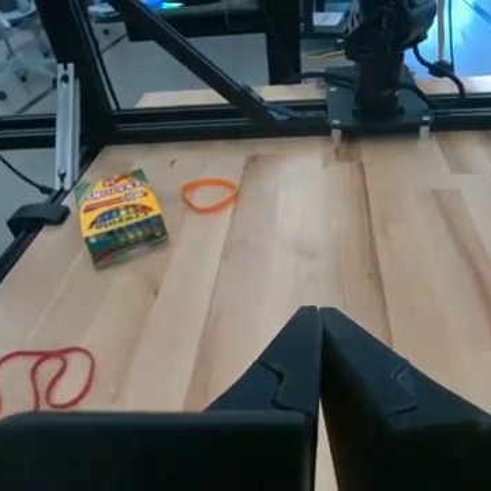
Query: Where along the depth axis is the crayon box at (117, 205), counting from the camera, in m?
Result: I'd say 0.426 m.
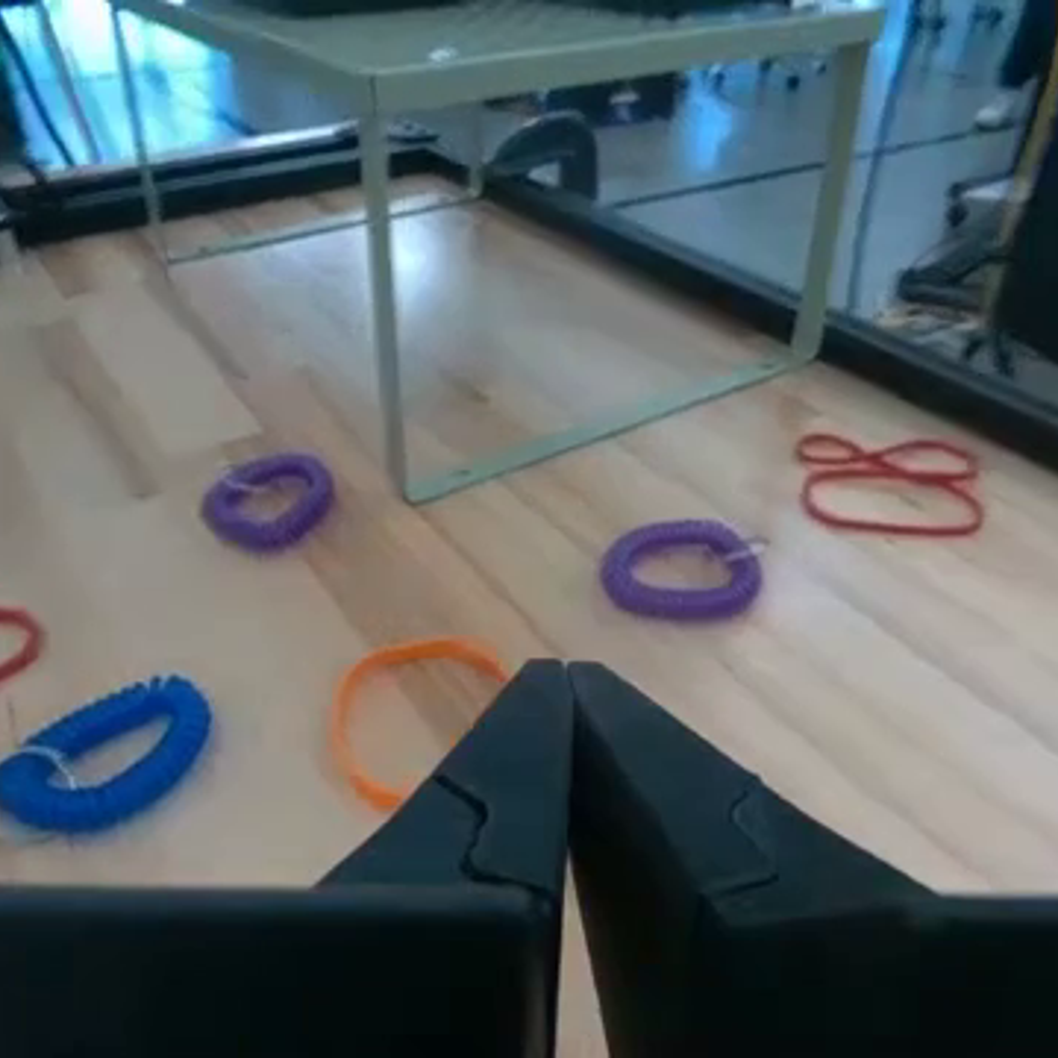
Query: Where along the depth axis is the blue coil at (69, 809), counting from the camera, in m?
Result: I'd say 0.240 m.
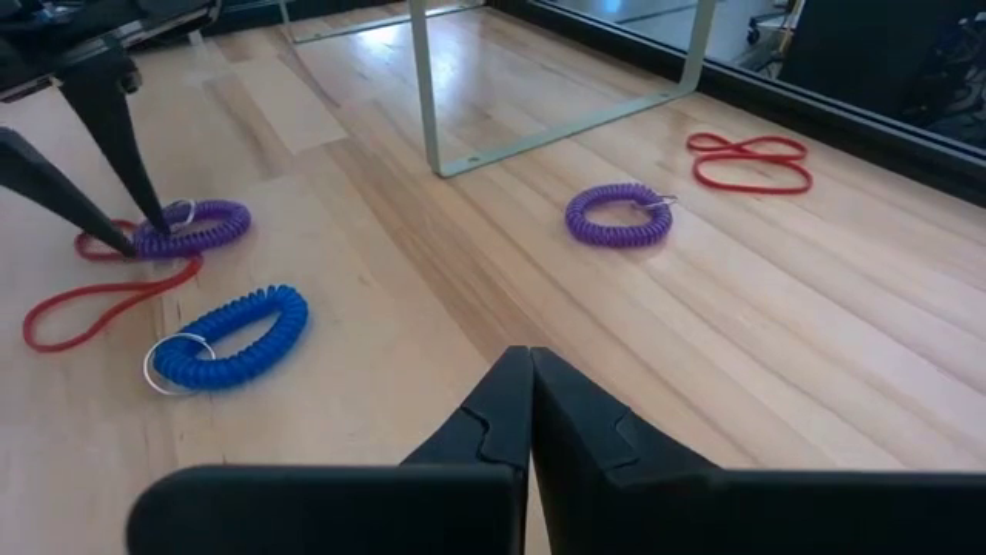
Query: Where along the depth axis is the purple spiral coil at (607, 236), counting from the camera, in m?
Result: I'd say 0.245 m.
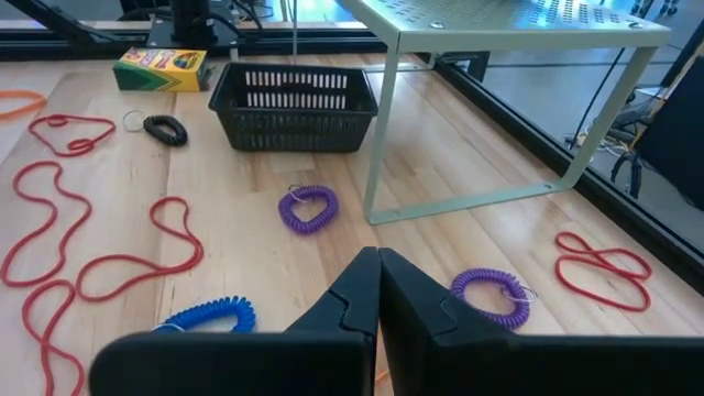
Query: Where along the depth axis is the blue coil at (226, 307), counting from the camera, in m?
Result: I'd say 0.222 m.
